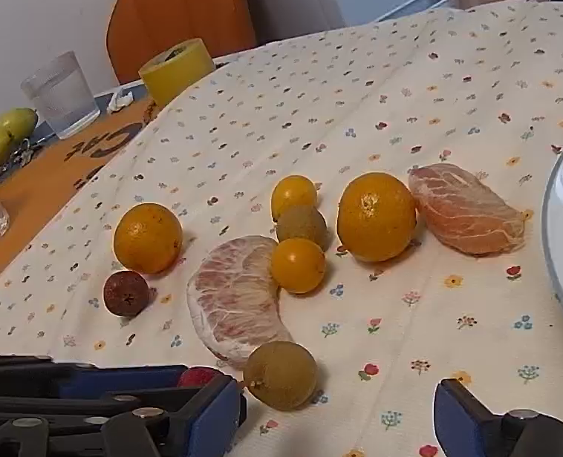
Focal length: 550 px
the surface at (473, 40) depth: 40.7cm
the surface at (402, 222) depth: 23.6cm
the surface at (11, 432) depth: 8.2cm
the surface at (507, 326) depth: 19.3cm
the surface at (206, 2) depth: 110.4cm
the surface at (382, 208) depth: 23.6cm
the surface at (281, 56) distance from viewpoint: 56.3cm
